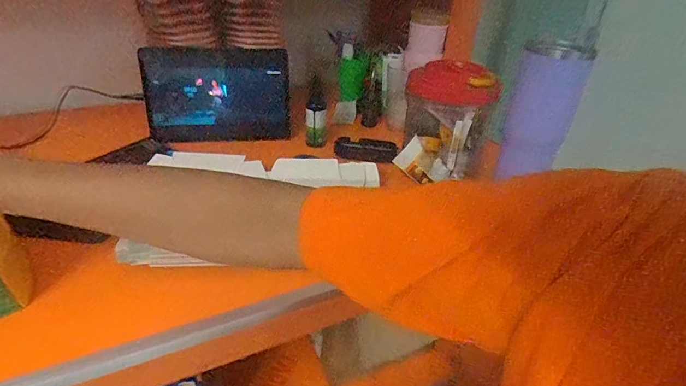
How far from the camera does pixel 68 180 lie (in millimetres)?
320

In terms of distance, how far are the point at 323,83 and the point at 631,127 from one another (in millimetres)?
584

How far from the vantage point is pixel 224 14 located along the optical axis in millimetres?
676

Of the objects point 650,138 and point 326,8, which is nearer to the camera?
point 650,138

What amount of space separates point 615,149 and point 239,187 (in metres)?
0.57

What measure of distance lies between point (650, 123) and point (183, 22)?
729mm

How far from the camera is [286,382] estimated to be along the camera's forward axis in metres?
0.98

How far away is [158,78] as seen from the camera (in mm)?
698

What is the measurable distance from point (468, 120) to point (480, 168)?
11.0 centimetres

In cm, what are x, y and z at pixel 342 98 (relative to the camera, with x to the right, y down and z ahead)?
(-0.1, -21.3, 89.4)

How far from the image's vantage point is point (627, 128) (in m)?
0.57

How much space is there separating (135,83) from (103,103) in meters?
0.08

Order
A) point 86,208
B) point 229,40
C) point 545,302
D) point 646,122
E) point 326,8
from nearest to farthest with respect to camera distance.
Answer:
point 545,302, point 86,208, point 646,122, point 229,40, point 326,8

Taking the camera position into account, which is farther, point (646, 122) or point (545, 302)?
point (646, 122)

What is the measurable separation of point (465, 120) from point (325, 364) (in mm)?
728

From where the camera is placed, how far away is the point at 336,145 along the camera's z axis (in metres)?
0.72

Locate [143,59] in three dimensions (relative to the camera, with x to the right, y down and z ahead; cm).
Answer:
(-34.4, -23.1, 68.6)

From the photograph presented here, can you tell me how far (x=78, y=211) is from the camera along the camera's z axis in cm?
32.9

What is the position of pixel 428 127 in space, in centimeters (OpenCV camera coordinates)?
(13.5, -10.4, 62.9)

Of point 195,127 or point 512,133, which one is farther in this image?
point 195,127

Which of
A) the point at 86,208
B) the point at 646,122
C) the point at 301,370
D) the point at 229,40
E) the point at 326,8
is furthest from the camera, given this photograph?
the point at 301,370

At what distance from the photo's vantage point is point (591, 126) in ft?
1.86

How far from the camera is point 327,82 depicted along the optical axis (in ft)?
2.91
